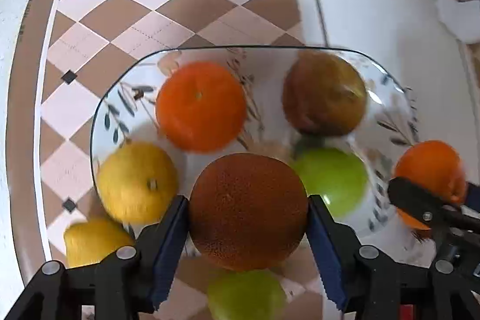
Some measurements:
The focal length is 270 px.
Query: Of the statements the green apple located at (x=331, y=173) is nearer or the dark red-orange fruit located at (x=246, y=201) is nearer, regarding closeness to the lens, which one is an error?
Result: The green apple is nearer
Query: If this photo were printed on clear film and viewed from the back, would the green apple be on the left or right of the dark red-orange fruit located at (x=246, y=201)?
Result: Left
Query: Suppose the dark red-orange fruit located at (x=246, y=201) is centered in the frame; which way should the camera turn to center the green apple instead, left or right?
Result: Right
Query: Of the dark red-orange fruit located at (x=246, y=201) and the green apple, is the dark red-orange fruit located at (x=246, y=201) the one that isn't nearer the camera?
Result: No
